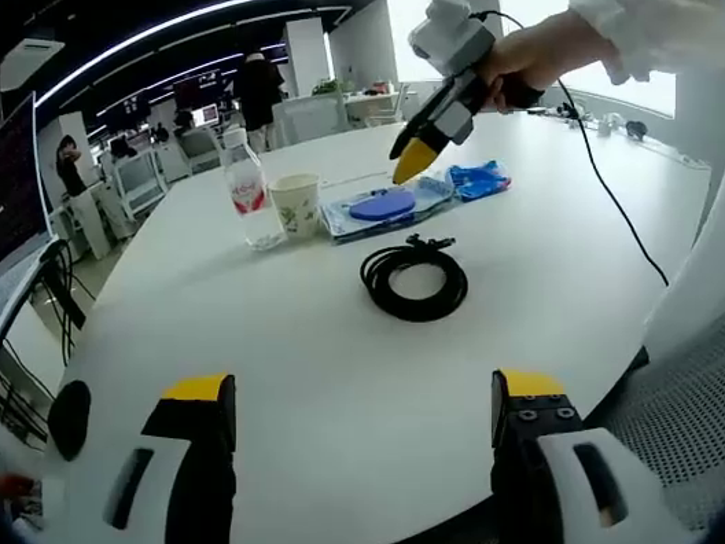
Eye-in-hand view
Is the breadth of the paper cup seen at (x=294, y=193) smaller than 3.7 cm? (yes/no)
No
